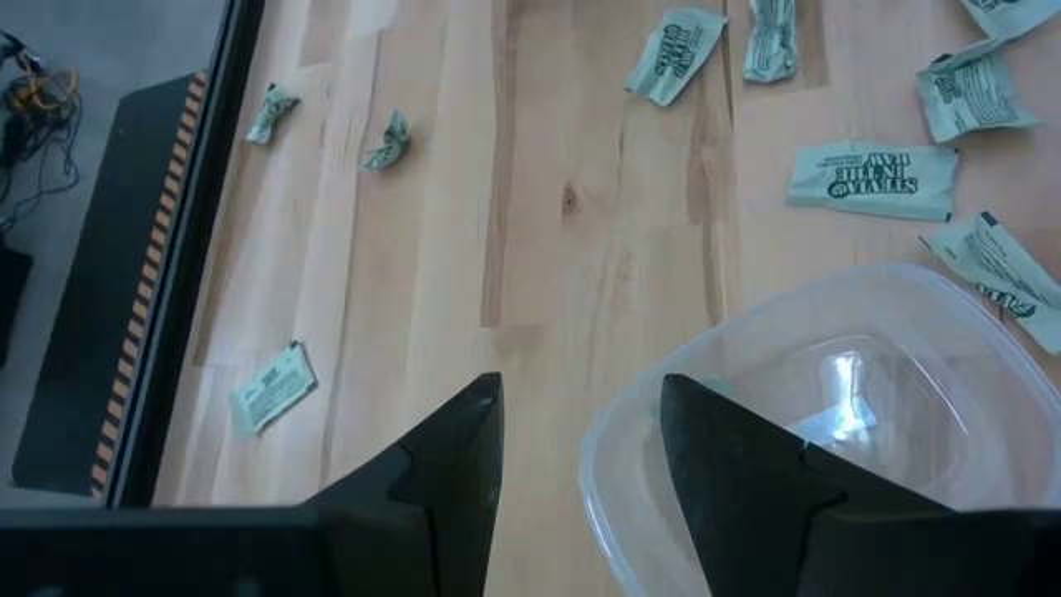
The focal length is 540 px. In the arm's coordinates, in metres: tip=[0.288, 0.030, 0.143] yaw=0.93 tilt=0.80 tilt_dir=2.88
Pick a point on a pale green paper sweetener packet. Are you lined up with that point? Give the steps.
Pale green paper sweetener packet: at (680, 47)
Spot straight below the gripper: (675, 461)
Error right in the picture ≈ 0.026 m
Error up in the picture ≈ 0.206 m
Picture right, in the arm's axes = (cos(yaw), sin(yaw)) = (cos(0.93), sin(0.93)) = (0.598, 0.802)
Picture up, in the arm's axes = (-sin(yaw), cos(yaw)) = (-0.802, 0.598)
Move = error right × picture right + error up × picture up = 0.026 × (0.598, 0.802) + 0.206 × (-0.802, 0.598) = (-0.150, 0.144) m
Goal = tip + move = (0.288, 0.030) + (-0.150, 0.144) = (0.138, 0.174) m
Length of the move = √((-0.150)² + 0.144²) = 0.208 m
Lined up (within 0.02 m)? 0.208 ≥ 0.02, so no
